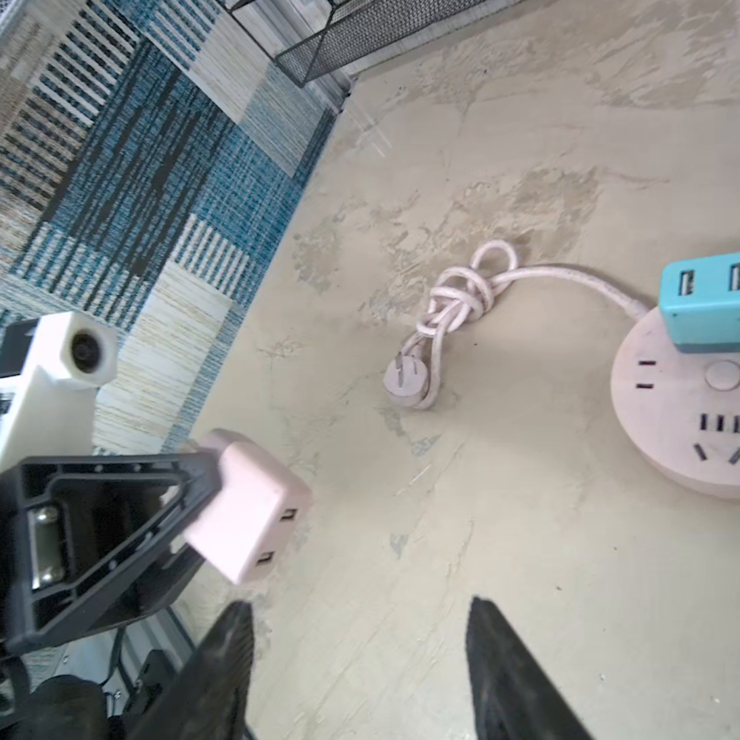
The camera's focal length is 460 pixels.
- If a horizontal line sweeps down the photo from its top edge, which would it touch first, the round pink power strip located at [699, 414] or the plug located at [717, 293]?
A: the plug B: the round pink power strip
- A
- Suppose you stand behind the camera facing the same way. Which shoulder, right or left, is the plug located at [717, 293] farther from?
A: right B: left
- B
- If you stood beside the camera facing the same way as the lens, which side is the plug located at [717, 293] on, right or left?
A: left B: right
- B
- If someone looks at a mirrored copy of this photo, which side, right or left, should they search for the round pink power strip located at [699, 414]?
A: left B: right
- A
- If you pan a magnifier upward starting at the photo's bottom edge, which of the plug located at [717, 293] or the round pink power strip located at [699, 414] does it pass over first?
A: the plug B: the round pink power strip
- B
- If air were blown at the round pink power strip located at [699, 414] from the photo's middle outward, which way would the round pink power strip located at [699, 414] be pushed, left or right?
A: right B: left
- A
